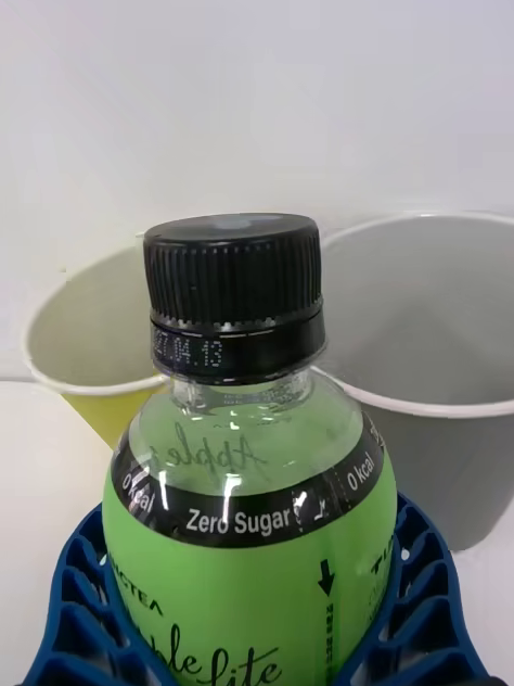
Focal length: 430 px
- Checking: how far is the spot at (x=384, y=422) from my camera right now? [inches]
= 9.0
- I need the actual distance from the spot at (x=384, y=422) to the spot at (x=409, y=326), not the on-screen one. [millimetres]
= 195
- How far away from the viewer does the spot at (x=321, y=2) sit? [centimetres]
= 27.3
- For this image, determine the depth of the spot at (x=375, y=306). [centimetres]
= 38.2
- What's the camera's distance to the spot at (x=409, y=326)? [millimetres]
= 398
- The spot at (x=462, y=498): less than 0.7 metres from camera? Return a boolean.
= true
